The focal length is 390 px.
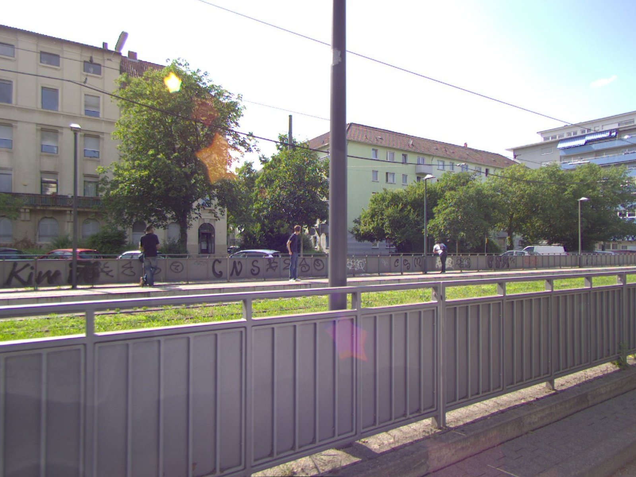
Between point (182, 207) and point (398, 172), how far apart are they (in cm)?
3563

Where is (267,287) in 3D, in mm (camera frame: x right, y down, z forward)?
(-1568, 1445, 11938)

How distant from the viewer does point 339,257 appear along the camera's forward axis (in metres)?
2.38

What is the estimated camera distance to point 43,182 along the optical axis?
3172 centimetres

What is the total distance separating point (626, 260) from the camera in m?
30.2

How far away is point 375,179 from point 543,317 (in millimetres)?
49382

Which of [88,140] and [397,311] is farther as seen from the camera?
[88,140]

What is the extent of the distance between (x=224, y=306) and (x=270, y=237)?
20304mm

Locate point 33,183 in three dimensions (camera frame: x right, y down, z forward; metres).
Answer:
(-23.15, -4.34, 30.79)

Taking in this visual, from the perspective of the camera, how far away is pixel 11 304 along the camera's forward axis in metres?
8.43

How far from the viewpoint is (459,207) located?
3297cm

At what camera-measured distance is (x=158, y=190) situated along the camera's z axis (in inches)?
962

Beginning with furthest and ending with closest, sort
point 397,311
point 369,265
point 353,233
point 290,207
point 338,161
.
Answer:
point 353,233 → point 290,207 → point 369,265 → point 397,311 → point 338,161

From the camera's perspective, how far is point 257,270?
14478mm

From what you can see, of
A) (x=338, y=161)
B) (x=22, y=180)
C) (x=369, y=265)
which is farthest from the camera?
(x=22, y=180)

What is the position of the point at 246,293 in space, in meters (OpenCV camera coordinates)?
(-2.14, 1.57, 11.55)

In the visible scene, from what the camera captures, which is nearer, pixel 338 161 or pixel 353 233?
pixel 338 161

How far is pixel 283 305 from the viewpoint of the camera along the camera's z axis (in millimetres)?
9730

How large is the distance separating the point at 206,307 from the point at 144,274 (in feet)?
10.2

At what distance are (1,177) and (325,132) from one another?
37.8 m

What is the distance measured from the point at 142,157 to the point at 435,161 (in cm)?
4647

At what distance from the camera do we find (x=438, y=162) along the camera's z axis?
195ft

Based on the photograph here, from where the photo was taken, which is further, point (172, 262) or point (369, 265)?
point (369, 265)
